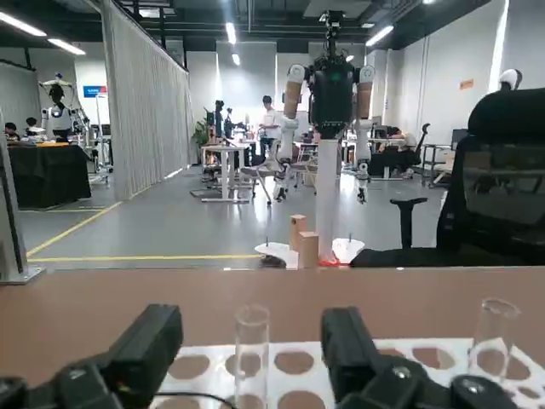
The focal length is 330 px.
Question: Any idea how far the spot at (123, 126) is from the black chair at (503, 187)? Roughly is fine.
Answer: About 4.5 m.

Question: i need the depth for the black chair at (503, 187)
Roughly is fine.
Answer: About 1.4 m.

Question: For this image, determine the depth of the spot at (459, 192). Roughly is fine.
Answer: About 1.5 m.

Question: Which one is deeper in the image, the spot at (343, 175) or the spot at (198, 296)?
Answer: The spot at (343, 175).

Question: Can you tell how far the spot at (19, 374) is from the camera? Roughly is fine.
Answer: About 0.3 m.

